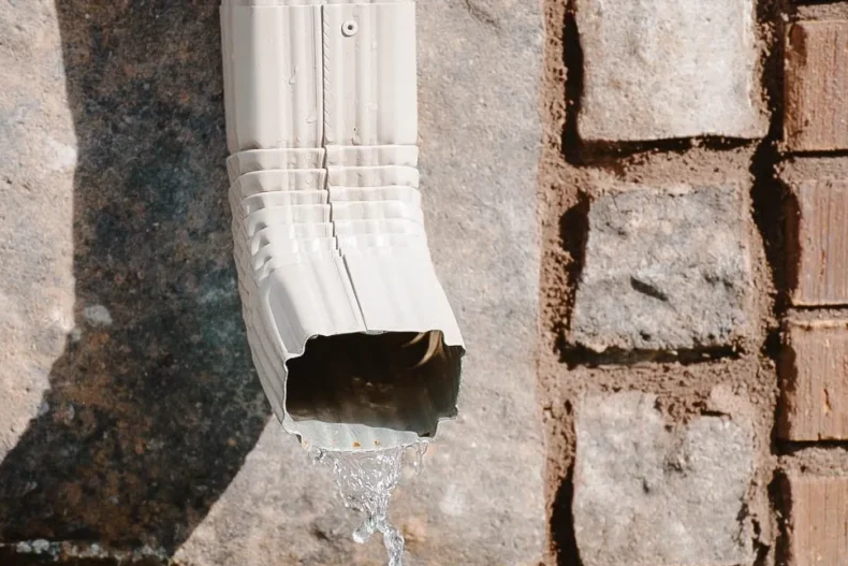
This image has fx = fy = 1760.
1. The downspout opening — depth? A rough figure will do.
About 28 in
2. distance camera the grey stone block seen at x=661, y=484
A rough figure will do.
About 30 in
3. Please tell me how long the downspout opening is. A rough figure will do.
About 3 in
